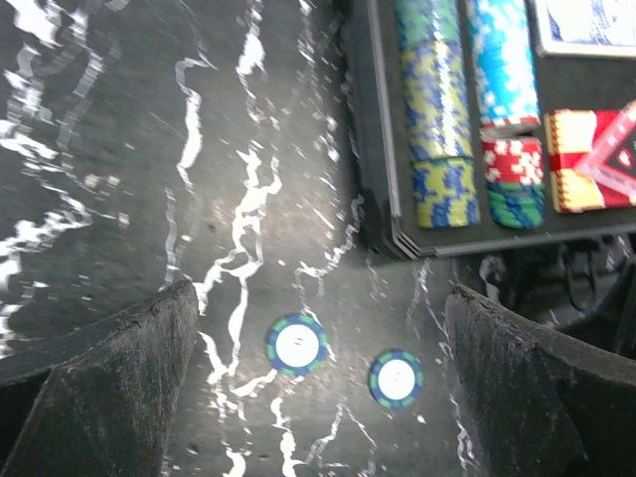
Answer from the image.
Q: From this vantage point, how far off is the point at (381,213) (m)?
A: 0.263 m
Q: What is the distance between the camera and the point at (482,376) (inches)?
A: 4.5 in
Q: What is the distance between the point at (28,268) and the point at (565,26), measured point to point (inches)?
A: 14.5 in
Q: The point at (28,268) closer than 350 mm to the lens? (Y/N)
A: Y
